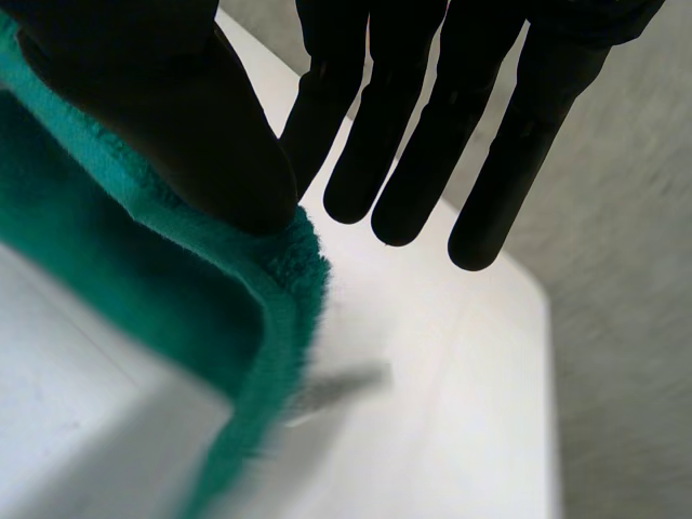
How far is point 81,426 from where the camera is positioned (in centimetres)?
19.2

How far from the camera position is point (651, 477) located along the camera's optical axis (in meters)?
0.718

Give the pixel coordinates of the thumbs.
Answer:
(183, 119)

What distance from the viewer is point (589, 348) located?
676 mm

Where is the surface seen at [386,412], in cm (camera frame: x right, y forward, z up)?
(3.1, 29.9, -11.0)

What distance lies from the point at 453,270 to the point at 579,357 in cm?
33.9

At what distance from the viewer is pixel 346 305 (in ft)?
1.155

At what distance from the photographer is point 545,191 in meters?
0.613

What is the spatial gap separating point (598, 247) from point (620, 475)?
43.3cm

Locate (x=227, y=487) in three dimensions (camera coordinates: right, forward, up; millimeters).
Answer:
(-57, 210, -115)

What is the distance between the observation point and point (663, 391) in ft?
2.151

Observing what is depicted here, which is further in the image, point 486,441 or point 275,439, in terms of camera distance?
point 486,441

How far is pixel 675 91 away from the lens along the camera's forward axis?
512mm

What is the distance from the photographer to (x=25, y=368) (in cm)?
19.4

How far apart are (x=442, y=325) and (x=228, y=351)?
228mm

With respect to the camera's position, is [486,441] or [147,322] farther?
[486,441]

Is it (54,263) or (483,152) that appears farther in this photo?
(483,152)

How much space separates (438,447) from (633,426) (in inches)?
23.06
